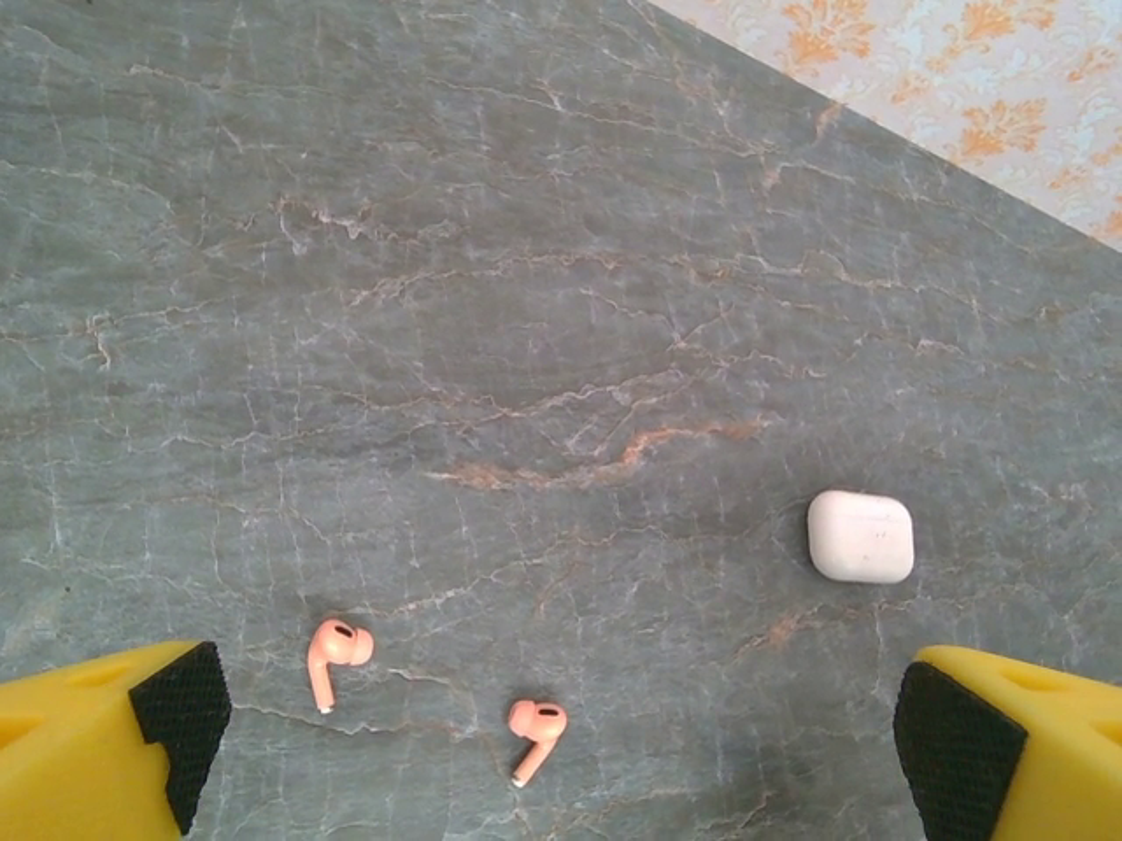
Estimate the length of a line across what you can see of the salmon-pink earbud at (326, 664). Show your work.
Actual size ≈ 2.6 cm
Edges: (310, 686), (355, 628)
Size in the image = √((355 − 310)² + (686 − 628)²) = 73 px
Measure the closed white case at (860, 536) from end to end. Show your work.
Actual size ≈ 4.3 cm
Edges: (860, 493), (860, 580)
Size in the image = 580 − 493 = 87 px
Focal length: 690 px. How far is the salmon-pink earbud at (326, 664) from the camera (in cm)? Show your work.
Depth = focal length × actual size ÷ size in the image = 690 × 2.6 ÷ 73 = 24.6 cm
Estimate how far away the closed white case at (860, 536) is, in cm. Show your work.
Depth = focal length × actual size ÷ size in the image = 690 × 4.3 ÷ 87 = 34.1 cm
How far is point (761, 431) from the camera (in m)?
0.359
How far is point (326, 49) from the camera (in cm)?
32.5
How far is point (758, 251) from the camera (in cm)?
39.1
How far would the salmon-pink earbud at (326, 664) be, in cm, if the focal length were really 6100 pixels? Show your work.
Depth = focal length × actual size ÷ size in the image = 6100 × 2.6 ÷ 73 = 217.3 cm
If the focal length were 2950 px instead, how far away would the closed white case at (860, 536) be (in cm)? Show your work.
Depth = focal length × actual size ÷ size in the image = 2950 × 4.3 ÷ 87 = 145.8 cm
